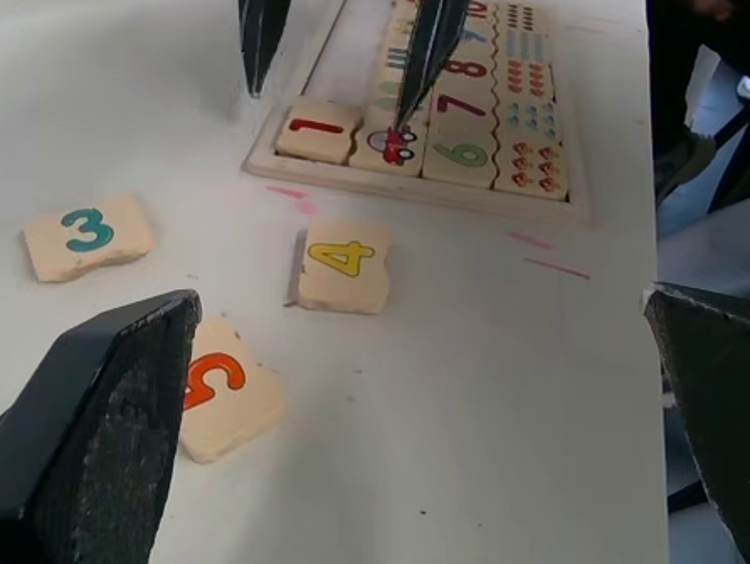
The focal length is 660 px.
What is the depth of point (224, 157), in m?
0.256
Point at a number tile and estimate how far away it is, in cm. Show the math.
Pixel: (110, 233)
Edge pixels: (31, 256), (147, 221)
Size in the image = sqrt((147 - 31)^2 + (256 - 221)^2) = 121 px
Physical size ≈ 3.7 cm
Depth = focal length * physical size / size in the image = 660 * 3.7 / 121 = 20.2 cm
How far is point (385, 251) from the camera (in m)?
0.220
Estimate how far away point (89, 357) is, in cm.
7.1
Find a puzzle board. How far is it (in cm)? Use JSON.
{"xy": [490, 138], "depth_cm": 27.3}
